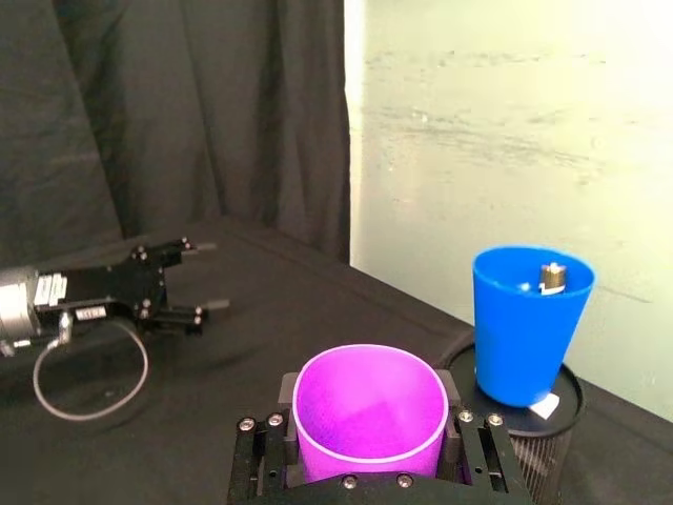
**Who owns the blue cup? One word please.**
Unknown

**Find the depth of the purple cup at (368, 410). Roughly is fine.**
167 mm

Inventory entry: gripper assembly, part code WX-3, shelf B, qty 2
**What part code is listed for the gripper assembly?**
The part code listed is WX-3.

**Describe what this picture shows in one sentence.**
A wrist-camera view of a gripper holding a purple cup, with a blue cup on a round black stand to the right and another black gripper on the left, over a dark cloth.

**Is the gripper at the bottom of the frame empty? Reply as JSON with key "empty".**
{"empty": false}

